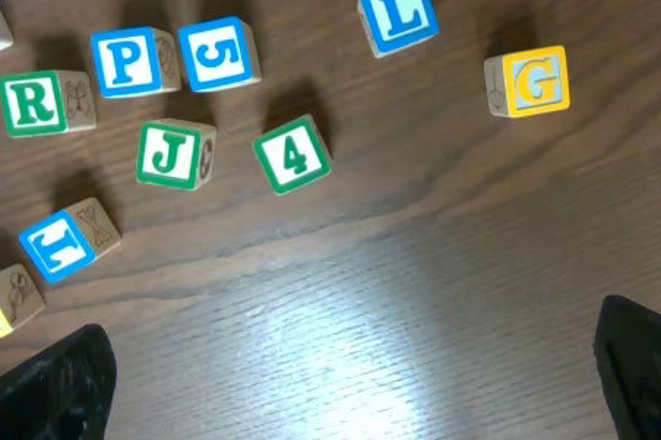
The axial distance from the jaws to the green-faced cube located at (46, 97) is 148 mm.
Measured in the wrist cam image, the green-faced cube located at (46, 97)'s vertical distance from the end effector's aim line is 13 mm up.
Measured sideways from the fingers, the position of the green-faced cube located at (46, 97) is 141 mm left.
